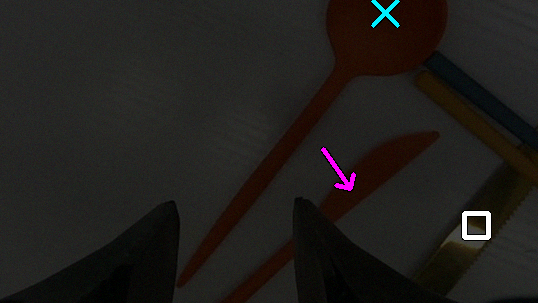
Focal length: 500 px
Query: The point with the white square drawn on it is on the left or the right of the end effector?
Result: right
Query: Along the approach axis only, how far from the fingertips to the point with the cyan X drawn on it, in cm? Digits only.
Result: 6.6
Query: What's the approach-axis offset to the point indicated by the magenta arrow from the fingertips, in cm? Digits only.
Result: 3.7
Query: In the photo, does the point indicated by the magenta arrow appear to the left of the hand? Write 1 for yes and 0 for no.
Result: 0
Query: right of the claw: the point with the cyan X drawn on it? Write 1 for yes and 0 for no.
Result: 1
